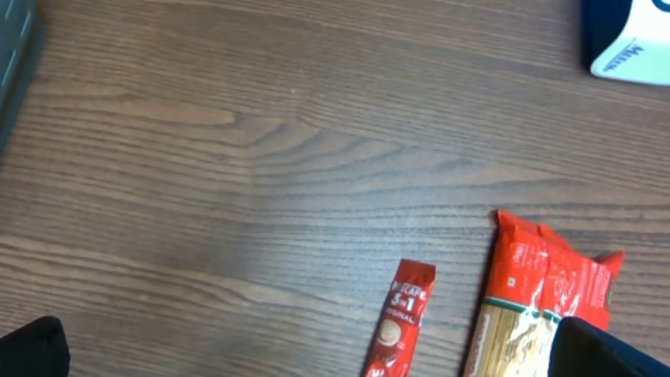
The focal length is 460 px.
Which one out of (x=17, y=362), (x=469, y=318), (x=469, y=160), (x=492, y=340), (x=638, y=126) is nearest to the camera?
(x=17, y=362)

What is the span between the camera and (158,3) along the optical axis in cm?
35.9

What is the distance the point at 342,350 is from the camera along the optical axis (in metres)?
0.324

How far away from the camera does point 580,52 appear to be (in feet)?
1.297

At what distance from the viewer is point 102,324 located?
307 millimetres

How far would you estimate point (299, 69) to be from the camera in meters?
0.362

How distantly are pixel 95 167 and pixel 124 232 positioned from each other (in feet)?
0.179

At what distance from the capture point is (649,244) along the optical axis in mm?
368

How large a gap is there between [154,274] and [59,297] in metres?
0.067

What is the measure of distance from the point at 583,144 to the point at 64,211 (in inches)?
15.84

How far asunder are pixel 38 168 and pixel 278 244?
18.6 centimetres

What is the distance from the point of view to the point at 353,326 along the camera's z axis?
32.8cm

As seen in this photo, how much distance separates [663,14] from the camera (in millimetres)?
335

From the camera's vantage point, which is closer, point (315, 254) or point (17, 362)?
point (17, 362)

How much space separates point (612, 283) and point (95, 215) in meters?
0.388

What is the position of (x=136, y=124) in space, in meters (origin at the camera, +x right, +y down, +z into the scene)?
(-0.152, -0.048, 0.337)

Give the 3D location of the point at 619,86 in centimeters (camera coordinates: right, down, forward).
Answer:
(23.5, -8.5, 39.3)

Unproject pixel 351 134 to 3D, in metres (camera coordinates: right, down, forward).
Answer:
(0.012, -0.042, 0.356)

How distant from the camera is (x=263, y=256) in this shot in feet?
1.082

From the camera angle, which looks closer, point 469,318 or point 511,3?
point 469,318

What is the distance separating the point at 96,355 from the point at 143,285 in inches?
2.15

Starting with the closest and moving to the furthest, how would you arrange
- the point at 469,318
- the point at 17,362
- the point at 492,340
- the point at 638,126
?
the point at 17,362 → the point at 492,340 → the point at 469,318 → the point at 638,126

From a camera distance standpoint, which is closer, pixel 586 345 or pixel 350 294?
pixel 586 345
